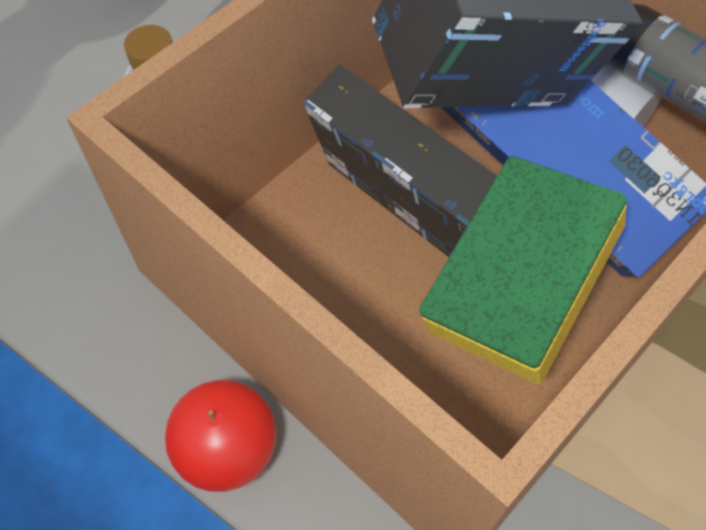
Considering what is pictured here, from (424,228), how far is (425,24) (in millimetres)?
176

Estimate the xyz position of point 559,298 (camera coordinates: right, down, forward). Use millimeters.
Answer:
(108, 17, 421)

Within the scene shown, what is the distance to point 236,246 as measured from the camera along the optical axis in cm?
39.4

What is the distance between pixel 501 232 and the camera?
0.447 m

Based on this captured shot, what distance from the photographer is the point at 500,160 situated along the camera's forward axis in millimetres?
574

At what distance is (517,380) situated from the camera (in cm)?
53.7

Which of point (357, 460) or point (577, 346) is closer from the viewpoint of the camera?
point (357, 460)

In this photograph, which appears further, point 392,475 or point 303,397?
point 303,397

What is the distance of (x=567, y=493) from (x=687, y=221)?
0.187m

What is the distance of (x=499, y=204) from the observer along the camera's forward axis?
17.94 inches

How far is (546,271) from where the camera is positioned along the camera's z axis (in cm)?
43.0

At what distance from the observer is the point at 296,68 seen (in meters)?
0.548

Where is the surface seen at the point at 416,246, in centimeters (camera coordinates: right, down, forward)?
(4.7, -1.3, 58.8)

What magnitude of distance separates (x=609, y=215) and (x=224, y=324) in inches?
9.18

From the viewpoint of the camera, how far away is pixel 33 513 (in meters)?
1.260

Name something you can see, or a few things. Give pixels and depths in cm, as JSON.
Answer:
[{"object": "sponge", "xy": [525, 267], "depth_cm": 43.4}]

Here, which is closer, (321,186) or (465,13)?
(465,13)

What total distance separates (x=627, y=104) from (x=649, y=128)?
8.0cm
